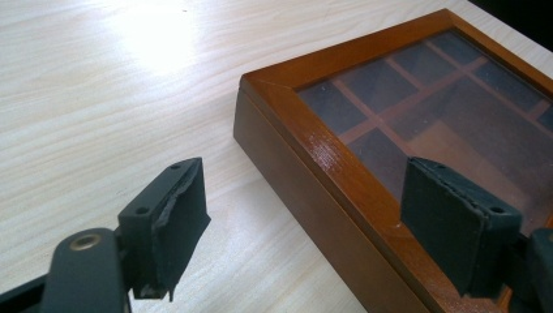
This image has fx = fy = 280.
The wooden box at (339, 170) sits 0.156 metres from the camera.
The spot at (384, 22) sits 0.381 metres from the camera.
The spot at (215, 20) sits 0.305 metres from the camera.
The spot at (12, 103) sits 0.199 metres from the camera.
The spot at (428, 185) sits 0.079 metres from the camera.
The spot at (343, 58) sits 0.211 metres from the camera.
